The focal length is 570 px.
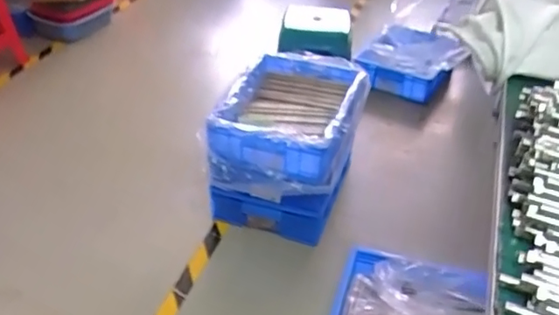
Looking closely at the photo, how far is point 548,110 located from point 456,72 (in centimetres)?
154.5

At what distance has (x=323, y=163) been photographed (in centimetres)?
127.5

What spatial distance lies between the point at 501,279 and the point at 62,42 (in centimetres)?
190.6

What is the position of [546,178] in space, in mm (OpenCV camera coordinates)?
(205, 16, 438)

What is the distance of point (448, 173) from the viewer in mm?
1751

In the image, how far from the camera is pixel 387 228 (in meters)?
1.934

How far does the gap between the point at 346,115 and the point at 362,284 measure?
373 mm

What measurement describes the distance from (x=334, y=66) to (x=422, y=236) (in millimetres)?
707

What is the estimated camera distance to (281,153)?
1.264 m

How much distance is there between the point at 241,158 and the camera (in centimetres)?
133.0

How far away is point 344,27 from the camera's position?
1.706 meters

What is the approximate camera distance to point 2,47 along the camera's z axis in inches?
72.77

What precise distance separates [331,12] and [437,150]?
53.6 centimetres

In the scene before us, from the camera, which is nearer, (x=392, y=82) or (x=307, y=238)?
(x=307, y=238)

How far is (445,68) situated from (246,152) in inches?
35.39

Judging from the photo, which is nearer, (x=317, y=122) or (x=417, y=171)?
(x=317, y=122)

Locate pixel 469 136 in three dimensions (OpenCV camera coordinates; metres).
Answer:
(0.565, -0.064, 1.695)

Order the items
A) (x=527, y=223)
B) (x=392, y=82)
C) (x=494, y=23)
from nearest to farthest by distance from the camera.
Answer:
(x=527, y=223) → (x=494, y=23) → (x=392, y=82)

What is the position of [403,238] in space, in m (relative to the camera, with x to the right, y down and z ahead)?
(0.413, 0.268, 1.917)

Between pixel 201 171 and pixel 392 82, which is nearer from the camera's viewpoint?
pixel 201 171

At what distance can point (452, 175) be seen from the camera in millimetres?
1746

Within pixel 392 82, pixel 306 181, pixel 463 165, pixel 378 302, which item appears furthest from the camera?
pixel 392 82

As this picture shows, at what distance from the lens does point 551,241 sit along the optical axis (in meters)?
0.424
